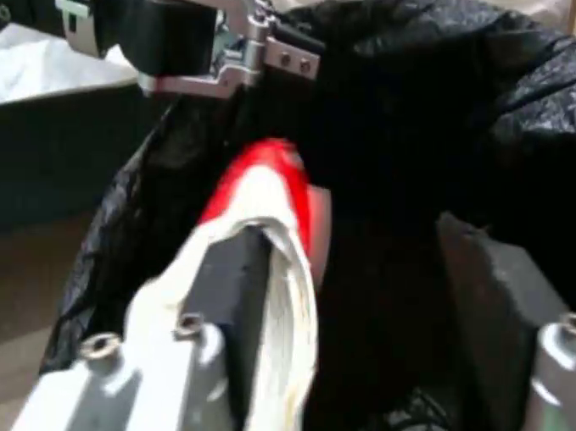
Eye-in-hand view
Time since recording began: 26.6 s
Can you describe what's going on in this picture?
A gripper with dark finger pads is seen up close, with a blurry red and white item resting against one of its fingers. Behind it is an open space lined with shiny, crinkled black plastic, like a bin bag. Part of another metal and black mechanism shows at the top.
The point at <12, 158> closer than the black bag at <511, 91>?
no
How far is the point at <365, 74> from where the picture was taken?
22.1 cm
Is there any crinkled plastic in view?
Yes, there is crinkled plastic in view.
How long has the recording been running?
It has been running for 26.6 seconds.
